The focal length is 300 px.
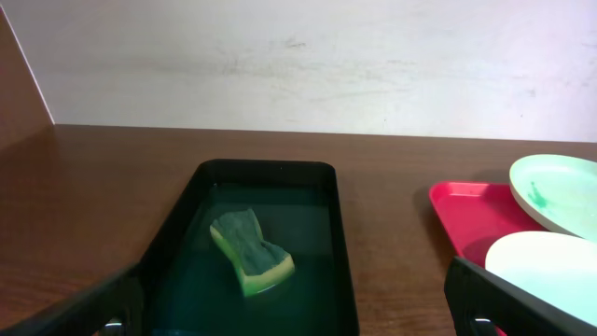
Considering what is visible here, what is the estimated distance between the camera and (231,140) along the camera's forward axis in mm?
602

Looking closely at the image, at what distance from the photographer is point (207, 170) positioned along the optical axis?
43.0 centimetres

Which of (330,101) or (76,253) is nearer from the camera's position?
(76,253)

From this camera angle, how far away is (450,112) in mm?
595

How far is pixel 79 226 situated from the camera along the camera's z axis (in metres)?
0.374

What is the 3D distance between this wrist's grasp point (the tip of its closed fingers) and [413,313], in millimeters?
227

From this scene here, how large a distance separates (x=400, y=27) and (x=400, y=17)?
16mm

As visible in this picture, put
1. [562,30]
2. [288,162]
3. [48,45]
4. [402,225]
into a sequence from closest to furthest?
[402,225], [288,162], [562,30], [48,45]

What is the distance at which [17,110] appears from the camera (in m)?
0.593

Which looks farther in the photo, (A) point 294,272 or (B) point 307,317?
(A) point 294,272

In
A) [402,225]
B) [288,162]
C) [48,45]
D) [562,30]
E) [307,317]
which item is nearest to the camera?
[307,317]

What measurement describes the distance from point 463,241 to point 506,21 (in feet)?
1.312

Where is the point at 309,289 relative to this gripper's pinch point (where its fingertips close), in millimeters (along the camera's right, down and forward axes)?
(11, 84, 199)

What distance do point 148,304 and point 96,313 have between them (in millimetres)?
227

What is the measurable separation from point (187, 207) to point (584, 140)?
2.468 feet

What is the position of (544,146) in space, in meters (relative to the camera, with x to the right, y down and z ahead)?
(0.482, -0.045, 0.588)

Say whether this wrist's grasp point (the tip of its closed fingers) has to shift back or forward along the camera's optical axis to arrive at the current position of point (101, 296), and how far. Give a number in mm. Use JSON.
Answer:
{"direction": "back", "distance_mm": 22}

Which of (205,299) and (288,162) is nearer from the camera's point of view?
(205,299)

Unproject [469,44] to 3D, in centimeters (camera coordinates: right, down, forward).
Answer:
(30.1, -22.0, 52.9)

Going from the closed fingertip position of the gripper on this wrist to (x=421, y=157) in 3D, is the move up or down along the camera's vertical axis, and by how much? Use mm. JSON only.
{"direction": "up", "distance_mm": 55}

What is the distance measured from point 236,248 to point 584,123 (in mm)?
697

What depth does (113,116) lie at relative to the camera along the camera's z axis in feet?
2.154

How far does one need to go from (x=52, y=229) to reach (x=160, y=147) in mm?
234

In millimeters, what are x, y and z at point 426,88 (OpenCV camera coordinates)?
(243, -154, 575)

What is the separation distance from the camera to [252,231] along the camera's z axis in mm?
333

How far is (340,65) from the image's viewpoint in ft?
1.860

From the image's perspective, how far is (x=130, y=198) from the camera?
1.399 ft
